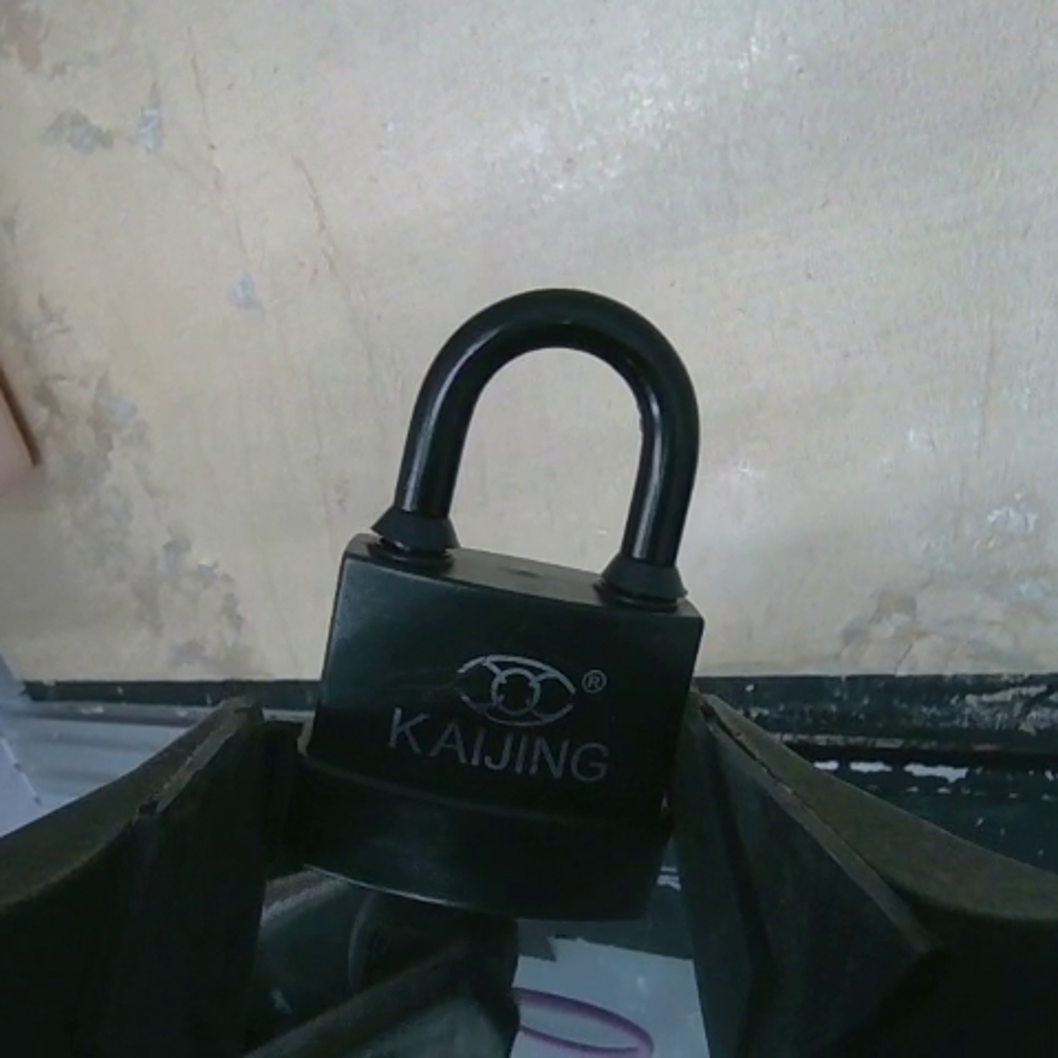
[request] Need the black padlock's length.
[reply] 8.6 cm.
